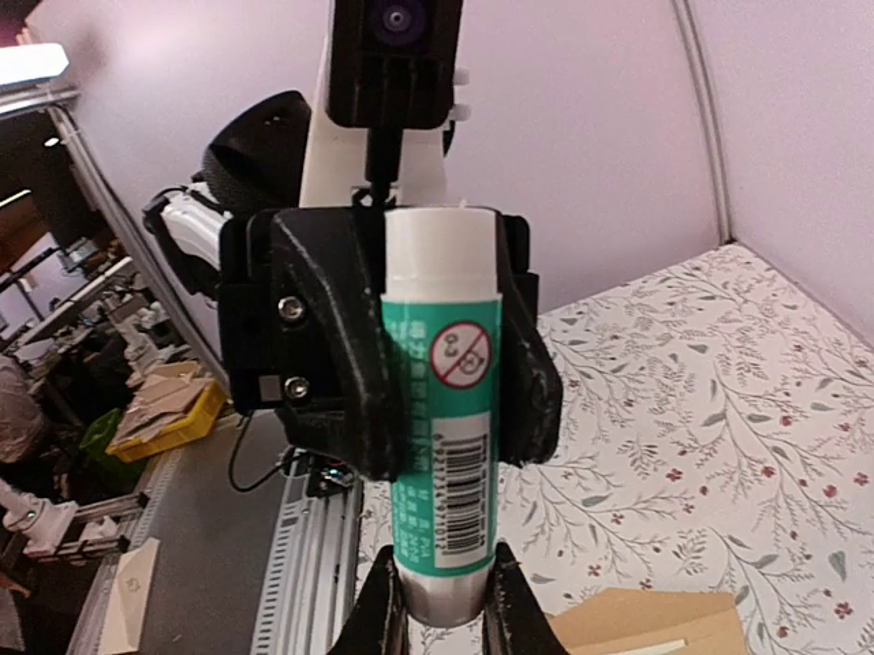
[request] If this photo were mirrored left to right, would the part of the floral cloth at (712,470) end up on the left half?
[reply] yes
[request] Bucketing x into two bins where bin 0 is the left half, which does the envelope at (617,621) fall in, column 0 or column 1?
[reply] column 1
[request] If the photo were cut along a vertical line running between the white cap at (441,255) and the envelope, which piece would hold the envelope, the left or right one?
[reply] right
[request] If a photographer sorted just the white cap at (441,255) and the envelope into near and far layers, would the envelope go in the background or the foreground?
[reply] the background
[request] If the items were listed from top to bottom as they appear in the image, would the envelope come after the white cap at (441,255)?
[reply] yes
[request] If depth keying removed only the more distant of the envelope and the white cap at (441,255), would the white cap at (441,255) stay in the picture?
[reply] yes
